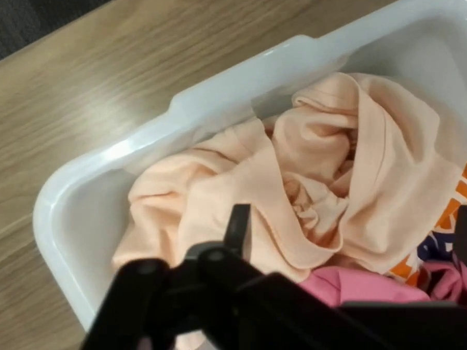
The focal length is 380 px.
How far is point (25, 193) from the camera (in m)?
0.289
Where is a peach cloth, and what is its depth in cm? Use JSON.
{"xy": [349, 203], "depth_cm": 22.2}
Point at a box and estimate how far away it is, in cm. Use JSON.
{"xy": [425, 40], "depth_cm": 22.5}
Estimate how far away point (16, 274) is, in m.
0.296
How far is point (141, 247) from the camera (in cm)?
23.2
